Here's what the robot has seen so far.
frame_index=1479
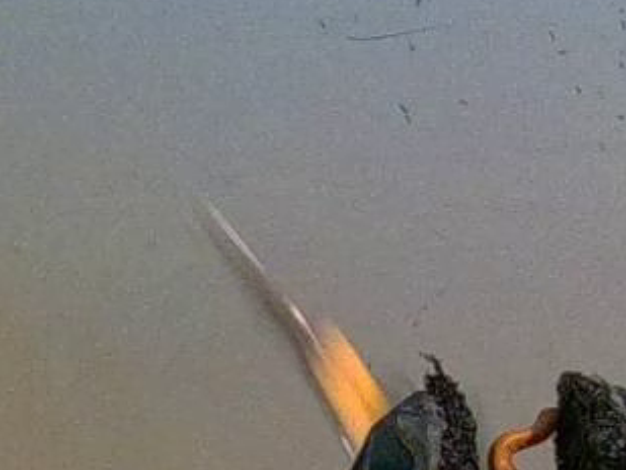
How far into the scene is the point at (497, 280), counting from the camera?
~299 millimetres.
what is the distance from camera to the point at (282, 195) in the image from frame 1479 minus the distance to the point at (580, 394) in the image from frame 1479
~216 millimetres.
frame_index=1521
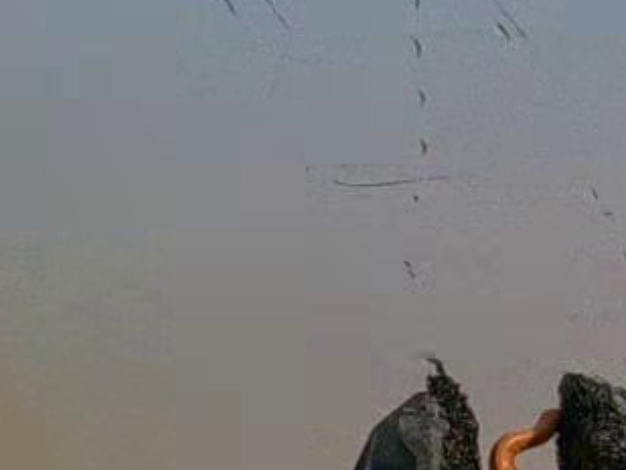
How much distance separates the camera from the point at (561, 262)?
~183 millimetres.
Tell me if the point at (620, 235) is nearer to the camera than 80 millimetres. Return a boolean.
False
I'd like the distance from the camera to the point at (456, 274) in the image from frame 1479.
~304 millimetres.
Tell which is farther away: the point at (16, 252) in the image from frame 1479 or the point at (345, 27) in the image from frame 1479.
The point at (16, 252) in the image from frame 1479.
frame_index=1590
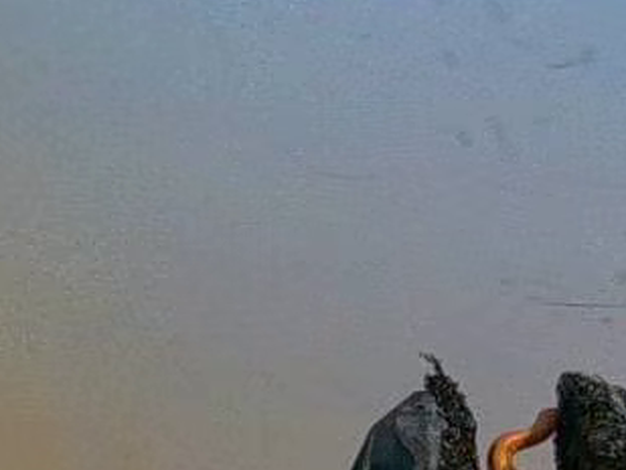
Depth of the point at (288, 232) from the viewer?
~222 millimetres.
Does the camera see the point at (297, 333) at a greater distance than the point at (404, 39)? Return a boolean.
True
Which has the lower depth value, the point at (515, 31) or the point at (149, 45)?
The point at (515, 31).
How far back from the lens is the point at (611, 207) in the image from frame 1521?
~169 millimetres.
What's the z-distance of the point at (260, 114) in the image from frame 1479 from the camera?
~295 millimetres.
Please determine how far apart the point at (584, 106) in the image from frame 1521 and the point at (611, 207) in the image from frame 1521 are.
~25 millimetres.
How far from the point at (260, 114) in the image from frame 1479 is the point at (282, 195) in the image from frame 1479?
~33 millimetres.
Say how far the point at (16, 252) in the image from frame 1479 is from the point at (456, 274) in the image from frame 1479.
~215 millimetres.
